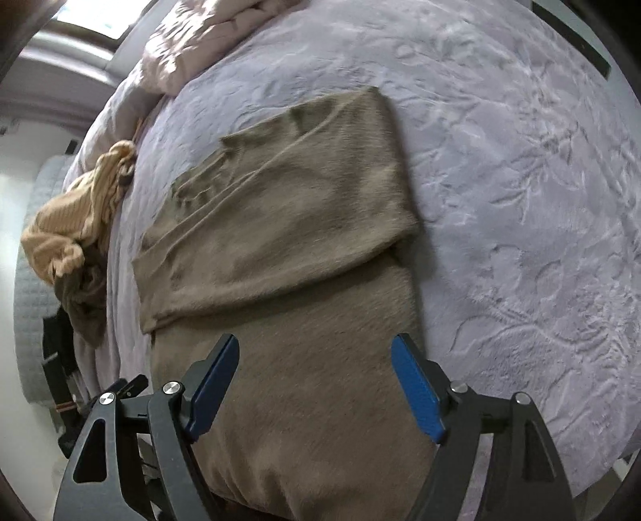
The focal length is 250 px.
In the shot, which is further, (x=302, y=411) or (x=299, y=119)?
(x=299, y=119)

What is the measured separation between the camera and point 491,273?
0.125m

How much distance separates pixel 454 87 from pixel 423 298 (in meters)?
0.180

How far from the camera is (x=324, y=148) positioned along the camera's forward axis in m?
0.202

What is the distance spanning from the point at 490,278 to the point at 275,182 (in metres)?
0.197

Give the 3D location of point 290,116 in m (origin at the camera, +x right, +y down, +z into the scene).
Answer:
(-0.026, -0.169, 0.226)

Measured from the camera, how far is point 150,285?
1.105ft

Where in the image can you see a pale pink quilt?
(200,40)

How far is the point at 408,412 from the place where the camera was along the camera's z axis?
0.472 feet

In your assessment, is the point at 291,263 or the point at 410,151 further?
the point at 291,263

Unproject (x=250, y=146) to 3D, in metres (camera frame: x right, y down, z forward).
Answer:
(-0.076, -0.149, 0.254)

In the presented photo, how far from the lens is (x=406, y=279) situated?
156mm

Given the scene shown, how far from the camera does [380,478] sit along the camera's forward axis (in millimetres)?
140

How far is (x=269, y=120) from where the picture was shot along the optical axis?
0.241m

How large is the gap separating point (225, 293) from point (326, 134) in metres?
0.181

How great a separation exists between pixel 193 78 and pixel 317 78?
15.51 inches

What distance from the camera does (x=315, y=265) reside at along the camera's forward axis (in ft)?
0.637
